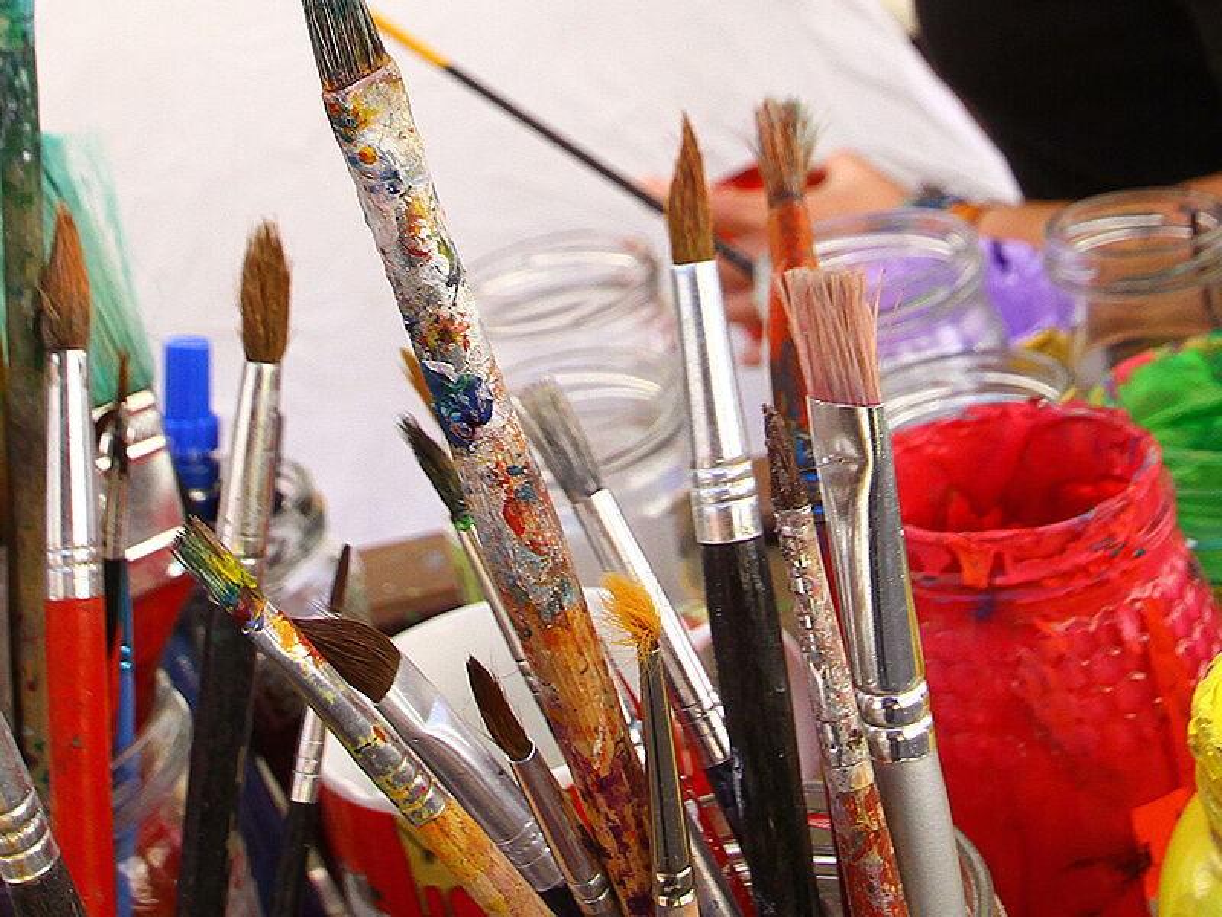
Which object lies further away from the lens, the glass jar at 625,448 or point 553,633?
a. the glass jar at 625,448
b. point 553,633
a.

Could you figure out which of point 316,567 and the paintbrush at 633,560 is farther away?
a. the paintbrush at 633,560
b. point 316,567
b.

What's the range from the camera to the blue plastic cap at 190,396?
a. 1006 mm
b. 561 mm
b.

